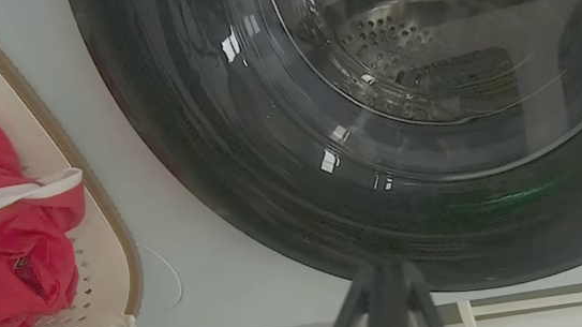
whats closer to the camera the surface at 275,280 or the surface at 486,253
=> The surface at 486,253.
At what distance from the camera does the surface at 412,197 appear in centimeters? A rough figure will do. Spell it out.
=> Forty-three centimetres.
Is the separation between the surface at 207,217 and the camera under 60 centimetres?
=> Yes.
